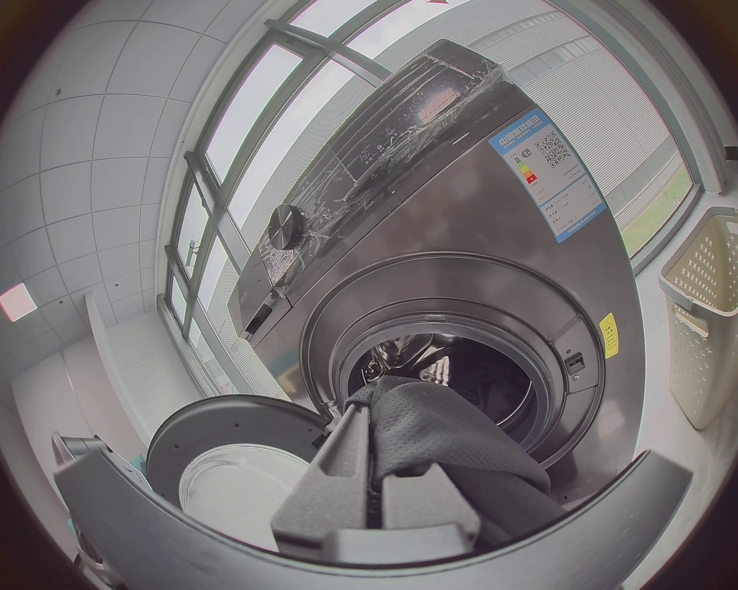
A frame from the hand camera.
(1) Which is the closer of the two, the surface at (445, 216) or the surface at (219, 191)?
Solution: The surface at (445, 216).
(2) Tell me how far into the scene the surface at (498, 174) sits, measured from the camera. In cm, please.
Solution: 13.8 centimetres.
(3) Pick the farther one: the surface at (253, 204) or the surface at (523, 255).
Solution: The surface at (253, 204).
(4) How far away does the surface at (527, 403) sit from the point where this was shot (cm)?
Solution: 24.4 centimetres.
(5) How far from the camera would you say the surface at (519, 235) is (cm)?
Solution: 14.7 centimetres.
